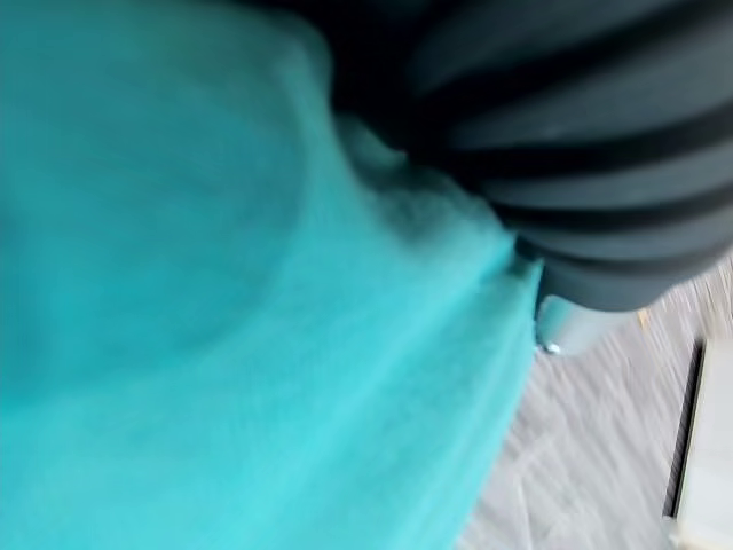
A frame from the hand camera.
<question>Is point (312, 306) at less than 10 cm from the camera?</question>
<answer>Yes.</answer>
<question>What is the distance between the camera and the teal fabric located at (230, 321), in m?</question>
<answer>0.060 m.</answer>
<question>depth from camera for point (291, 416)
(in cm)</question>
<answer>6.5 cm.</answer>
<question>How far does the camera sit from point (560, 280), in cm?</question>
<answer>9.1 cm.</answer>
